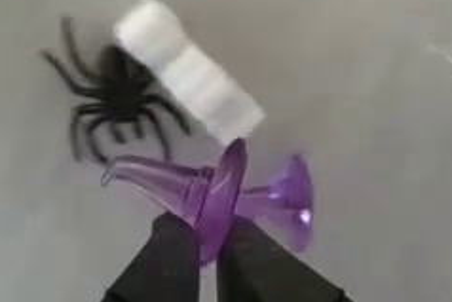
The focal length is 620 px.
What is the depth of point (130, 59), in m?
0.131
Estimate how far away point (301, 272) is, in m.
0.082
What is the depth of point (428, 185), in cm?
16.6
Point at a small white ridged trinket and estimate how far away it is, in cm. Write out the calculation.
Location: (187, 71)
Edges: (128, 11), (248, 135)
Size in the image = sqrt((248 - 128)**2 + (135 - 11)**2) = 173 px
True size ~ 3.6 cm
Distance = focal length * true size / size in the image = 620 * 3.6 / 173 = 12.9 cm
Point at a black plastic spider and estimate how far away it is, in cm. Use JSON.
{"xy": [107, 99], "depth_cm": 13.2}
